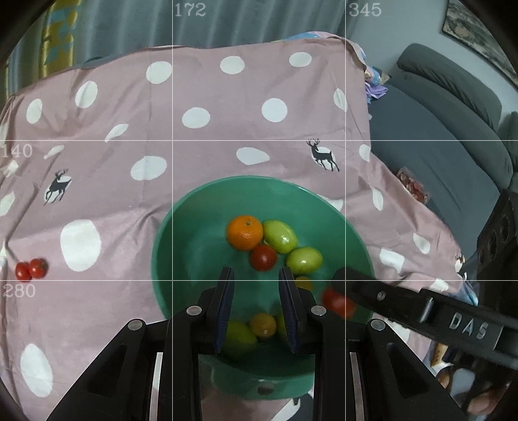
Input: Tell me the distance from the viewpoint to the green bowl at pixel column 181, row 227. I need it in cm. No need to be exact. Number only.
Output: 18
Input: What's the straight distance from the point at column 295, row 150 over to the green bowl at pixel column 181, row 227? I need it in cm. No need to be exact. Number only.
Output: 36
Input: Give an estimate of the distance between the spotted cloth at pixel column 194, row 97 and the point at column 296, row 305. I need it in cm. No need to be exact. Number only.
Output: 50
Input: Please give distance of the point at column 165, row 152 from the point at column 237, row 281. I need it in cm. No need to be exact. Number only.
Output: 28
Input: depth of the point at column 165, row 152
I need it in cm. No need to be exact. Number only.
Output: 33
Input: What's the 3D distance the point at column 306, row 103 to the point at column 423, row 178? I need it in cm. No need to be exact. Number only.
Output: 39
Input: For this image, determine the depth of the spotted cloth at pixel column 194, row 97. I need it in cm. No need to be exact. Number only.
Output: 41
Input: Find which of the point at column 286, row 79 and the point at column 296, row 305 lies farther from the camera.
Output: point at column 286, row 79
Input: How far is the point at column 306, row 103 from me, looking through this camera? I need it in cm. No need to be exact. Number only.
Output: 45
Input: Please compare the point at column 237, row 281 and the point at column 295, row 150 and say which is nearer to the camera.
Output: point at column 237, row 281
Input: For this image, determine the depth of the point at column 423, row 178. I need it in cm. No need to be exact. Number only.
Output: 42
